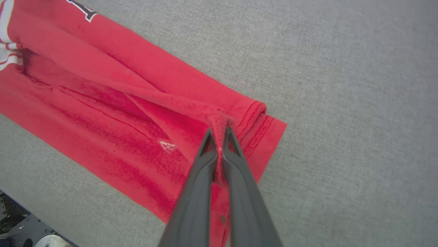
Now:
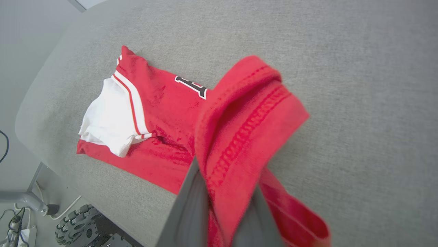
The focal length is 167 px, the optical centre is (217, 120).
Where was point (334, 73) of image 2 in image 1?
[301, 56]
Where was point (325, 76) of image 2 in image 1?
[292, 57]
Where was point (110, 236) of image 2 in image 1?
[24, 216]
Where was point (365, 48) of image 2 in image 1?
[333, 37]
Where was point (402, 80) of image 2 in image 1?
[360, 75]
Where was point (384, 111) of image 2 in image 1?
[340, 102]
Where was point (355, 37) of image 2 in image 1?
[326, 23]
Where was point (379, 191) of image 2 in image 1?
[324, 181]
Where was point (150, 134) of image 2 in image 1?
moved
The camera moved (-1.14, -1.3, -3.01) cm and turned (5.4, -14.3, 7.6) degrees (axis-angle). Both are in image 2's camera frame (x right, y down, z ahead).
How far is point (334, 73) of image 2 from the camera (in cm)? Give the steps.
Match in image 1: (301, 56)
Lens distortion: small
Corrected for the turn = (301, 56) rotated by (-5.4, 14.3, -7.6) degrees = (347, 50)
Disparity in y = 50 - 73 = -23 px
Pixels from centre = 50 - 120 = -70 px
Depth = (focal length × move down - pixels from centre × move ahead) / disparity = (167 × (-1.3) - (-70) × (-3.01)) / (-23) = (-217.1 - 210.7) / (-23) = -427.8 / (-23) = 18.6 cm
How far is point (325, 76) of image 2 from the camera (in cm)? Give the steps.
Match in image 1: (292, 57)
Lens distortion: small
Corrected for the turn = (292, 57) rotated by (-5.4, 14.3, -7.6) degrees = (336, 53)
Disparity in y = 53 - 76 = -23 px
Pixels from centre = 53 - 120 = -67 px
Depth = (focal length × move down - pixels from centre × move ahead) / disparity = (167 × (-1.3) - (-67) × (-3.01)) / (-23) = (-217.1 - 201.67) / (-23) = -418.77 / (-23) = 18.2 cm
